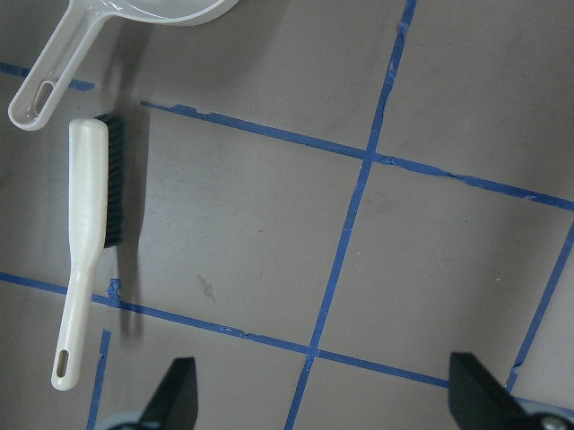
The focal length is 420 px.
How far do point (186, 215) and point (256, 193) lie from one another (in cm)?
8.4

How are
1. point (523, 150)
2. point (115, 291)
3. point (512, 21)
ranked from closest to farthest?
point (512, 21) → point (523, 150) → point (115, 291)

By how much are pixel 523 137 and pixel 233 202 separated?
0.318 m

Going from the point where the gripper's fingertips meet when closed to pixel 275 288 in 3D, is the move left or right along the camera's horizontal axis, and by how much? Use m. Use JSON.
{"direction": "left", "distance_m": 0.027}

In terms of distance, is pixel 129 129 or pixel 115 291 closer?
pixel 129 129

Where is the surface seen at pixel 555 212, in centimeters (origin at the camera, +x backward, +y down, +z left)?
(-45.5, -0.4, -29.3)

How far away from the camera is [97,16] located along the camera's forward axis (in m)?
0.400

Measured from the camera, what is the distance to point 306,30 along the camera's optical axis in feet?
1.392

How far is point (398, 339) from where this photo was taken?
49.5 centimetres

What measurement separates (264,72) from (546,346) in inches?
17.82

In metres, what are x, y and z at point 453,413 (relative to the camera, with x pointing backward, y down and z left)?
(-0.143, 0.068, -0.057)

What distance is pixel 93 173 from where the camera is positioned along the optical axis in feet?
1.335

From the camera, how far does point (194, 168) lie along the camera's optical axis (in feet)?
1.508

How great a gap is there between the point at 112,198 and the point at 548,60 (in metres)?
0.483

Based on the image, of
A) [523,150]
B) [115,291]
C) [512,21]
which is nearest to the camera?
[512,21]

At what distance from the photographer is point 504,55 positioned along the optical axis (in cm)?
42.2

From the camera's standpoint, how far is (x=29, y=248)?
48.6cm

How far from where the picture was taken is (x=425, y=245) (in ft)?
1.538

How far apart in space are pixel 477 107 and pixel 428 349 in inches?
11.08

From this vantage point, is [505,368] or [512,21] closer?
[512,21]

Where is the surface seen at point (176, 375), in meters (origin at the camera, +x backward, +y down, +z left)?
(-0.132, 0.051, 0.035)

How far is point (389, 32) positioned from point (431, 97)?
7.9 cm

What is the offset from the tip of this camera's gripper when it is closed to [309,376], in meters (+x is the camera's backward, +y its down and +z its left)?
(-0.350, 0.139, -0.014)

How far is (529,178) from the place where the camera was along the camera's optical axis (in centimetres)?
44.8

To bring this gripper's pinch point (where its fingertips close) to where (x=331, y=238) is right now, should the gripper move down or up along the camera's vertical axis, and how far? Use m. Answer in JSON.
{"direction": "up", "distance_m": 0.032}

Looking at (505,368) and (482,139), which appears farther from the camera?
(505,368)

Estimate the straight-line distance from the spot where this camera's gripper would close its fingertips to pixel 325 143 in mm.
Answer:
320
